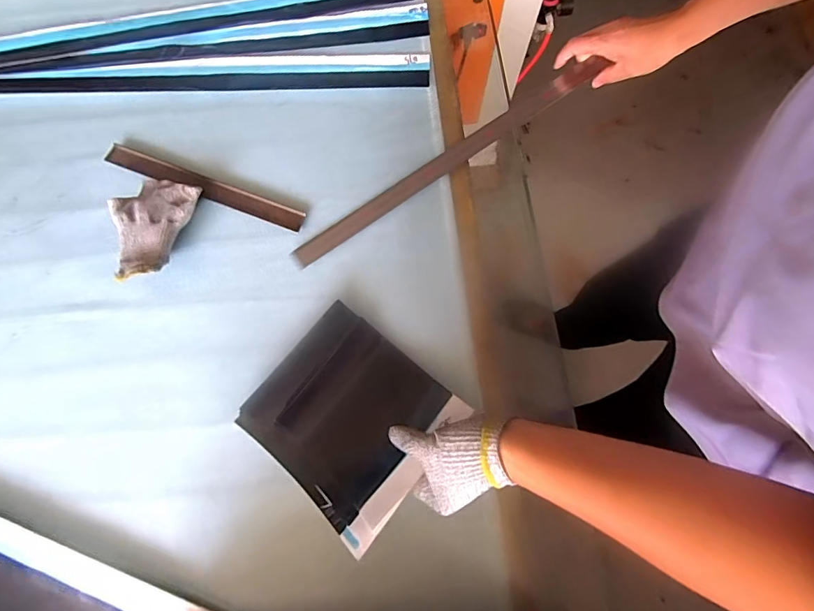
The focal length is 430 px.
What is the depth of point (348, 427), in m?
0.413
